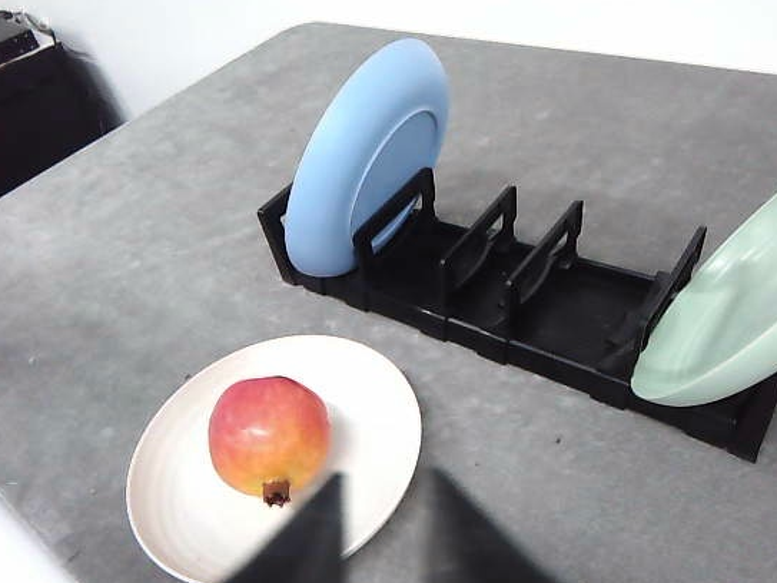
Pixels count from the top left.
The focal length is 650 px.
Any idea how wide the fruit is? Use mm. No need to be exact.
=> 77 millimetres
